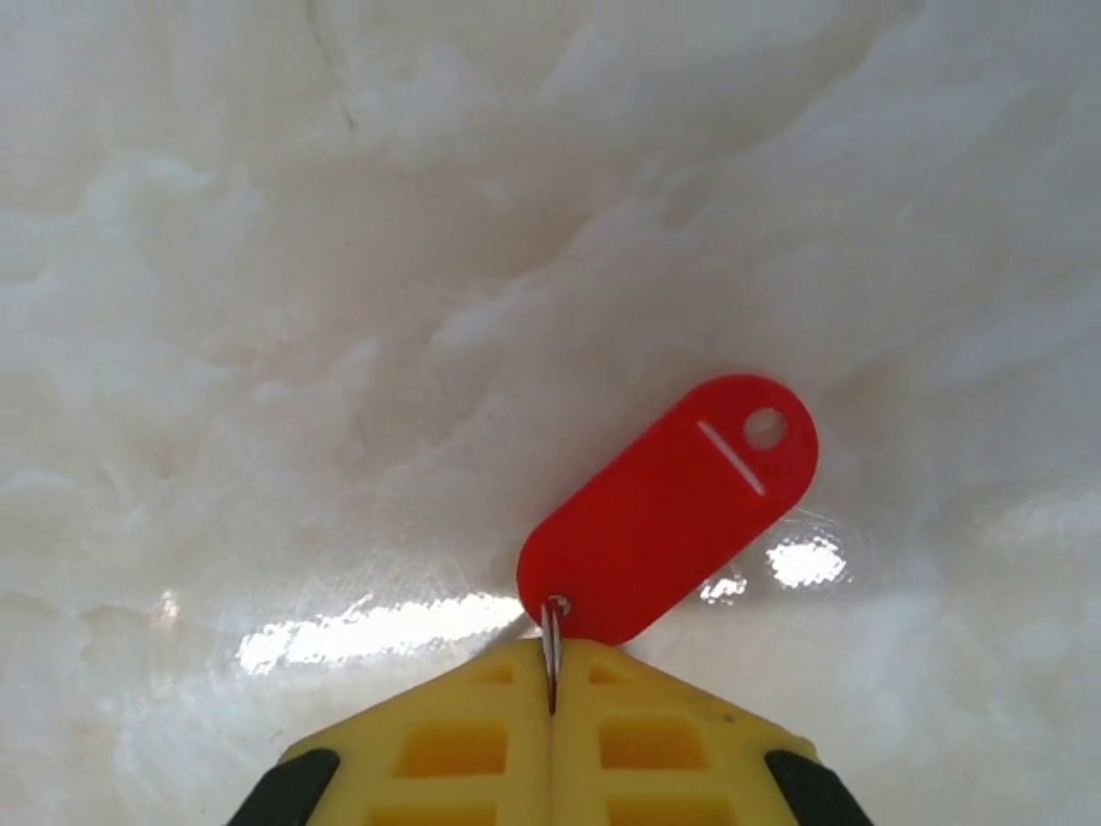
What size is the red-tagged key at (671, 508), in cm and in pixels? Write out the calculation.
Actual size: about 4.4 cm
Endpoints: (566, 599), (797, 400)
Size in pixels = sqrt((797 - 566)^2 + (599 - 400)^2) = 305 px
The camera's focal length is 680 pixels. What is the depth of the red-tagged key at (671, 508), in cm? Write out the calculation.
Distance = focal length * actual size / size in pixels = 680 * 4.4 / 305 = 9.8 cm
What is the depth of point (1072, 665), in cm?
10.3
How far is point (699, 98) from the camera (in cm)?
8.5
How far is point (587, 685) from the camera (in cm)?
7.7
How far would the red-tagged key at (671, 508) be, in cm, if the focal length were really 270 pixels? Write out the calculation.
Distance = focal length * actual size / size in pixels = 270 * 4.4 / 305 = 3.9 cm
